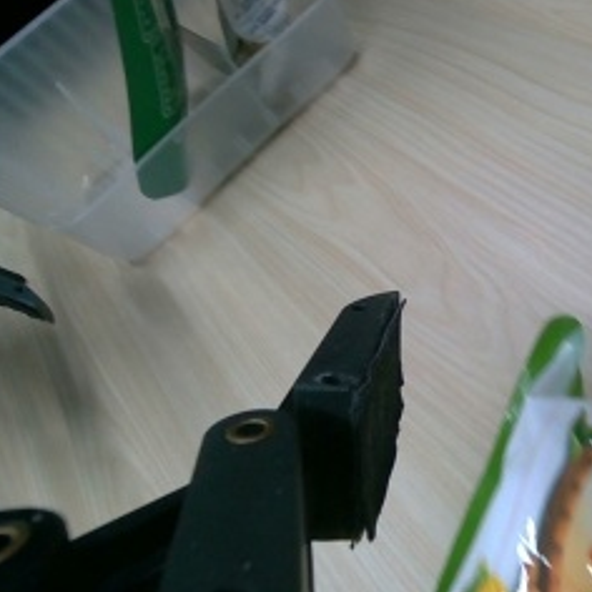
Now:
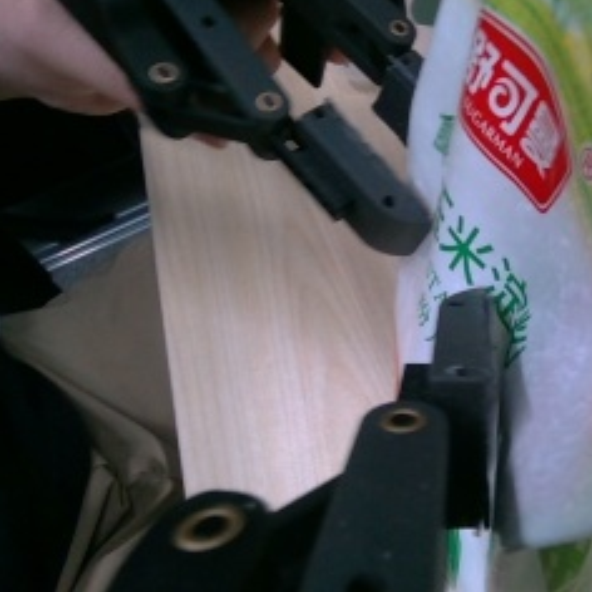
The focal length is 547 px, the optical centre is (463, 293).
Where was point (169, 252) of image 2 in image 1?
out of view
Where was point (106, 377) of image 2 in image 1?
out of view
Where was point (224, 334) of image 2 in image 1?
hidden
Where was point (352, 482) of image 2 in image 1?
on the gripper
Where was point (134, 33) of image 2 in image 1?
out of view
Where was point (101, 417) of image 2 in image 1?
out of view
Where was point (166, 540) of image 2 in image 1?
on the gripper
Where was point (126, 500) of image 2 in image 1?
out of view
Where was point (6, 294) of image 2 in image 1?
out of view
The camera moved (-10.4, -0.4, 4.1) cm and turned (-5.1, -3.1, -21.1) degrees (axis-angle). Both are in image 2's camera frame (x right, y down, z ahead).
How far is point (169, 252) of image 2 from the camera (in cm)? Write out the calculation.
Same point in image 1: out of view, so can't triangulate
Depth ≈ 27.6 cm
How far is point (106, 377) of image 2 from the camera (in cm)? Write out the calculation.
Same point in image 1: out of view, so can't triangulate
Depth ≈ 35.5 cm
